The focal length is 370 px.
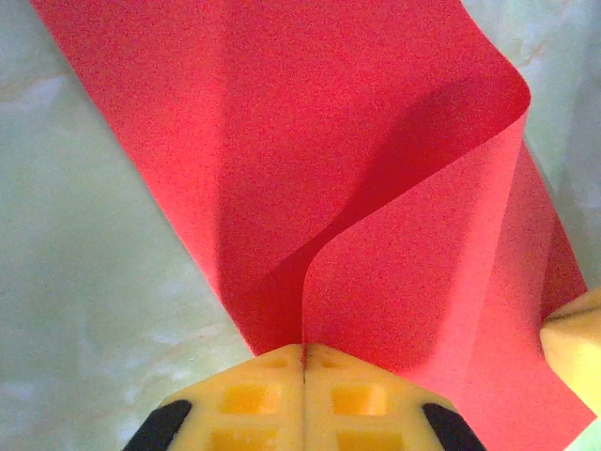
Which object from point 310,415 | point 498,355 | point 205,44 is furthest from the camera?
point 498,355

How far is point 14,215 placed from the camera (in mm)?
79

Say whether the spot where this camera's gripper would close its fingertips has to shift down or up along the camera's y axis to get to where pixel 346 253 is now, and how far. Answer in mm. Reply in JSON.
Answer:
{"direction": "up", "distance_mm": 23}

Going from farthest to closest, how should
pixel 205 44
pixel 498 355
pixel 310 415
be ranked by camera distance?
pixel 498 355 → pixel 205 44 → pixel 310 415

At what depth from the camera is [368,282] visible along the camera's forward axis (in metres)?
0.10

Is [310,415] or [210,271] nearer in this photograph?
[310,415]

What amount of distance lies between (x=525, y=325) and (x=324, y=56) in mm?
98

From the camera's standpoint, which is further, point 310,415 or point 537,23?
point 537,23

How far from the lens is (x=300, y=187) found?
9.3 centimetres

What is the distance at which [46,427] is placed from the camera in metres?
0.08

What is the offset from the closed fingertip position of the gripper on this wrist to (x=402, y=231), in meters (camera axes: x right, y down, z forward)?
(0.026, -0.028, 0.003)

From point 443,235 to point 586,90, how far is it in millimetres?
70

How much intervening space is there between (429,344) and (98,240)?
0.09 m

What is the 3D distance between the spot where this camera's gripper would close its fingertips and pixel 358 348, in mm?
14

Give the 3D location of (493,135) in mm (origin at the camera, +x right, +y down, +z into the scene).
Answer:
(56, -26, 106)

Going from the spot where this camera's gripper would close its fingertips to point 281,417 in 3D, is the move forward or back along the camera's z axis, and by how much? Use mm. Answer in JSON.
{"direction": "back", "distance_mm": 35}

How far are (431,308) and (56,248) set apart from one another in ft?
0.31

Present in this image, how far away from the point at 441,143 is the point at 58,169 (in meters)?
0.10

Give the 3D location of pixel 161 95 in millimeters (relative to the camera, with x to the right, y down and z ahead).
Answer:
(-32, -30, 85)

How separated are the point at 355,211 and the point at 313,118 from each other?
0.03 metres

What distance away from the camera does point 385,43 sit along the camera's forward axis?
97 millimetres

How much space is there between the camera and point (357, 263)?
0.10m

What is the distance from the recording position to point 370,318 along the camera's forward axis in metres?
0.10

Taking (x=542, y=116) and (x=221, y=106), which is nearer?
(x=221, y=106)

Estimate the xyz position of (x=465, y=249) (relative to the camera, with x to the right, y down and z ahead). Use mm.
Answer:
(46, 7, 103)

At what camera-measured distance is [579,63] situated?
115 millimetres

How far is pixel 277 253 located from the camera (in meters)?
0.09
